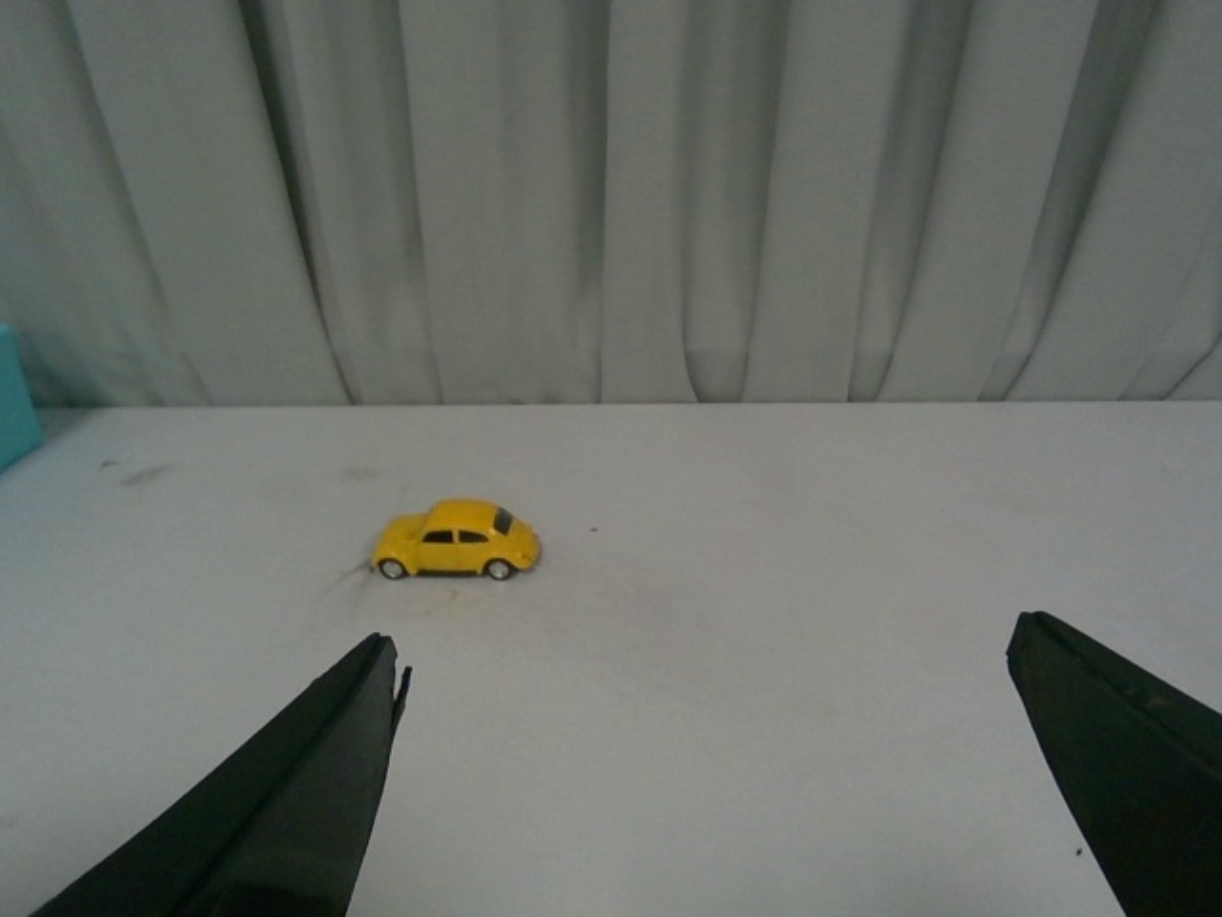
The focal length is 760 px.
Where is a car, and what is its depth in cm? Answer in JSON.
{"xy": [464, 535], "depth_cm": 48.5}
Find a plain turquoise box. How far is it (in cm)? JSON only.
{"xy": [20, 425], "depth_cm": 63.4}
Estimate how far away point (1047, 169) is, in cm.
56.8
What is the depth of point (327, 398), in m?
0.687
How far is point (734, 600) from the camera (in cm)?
50.7
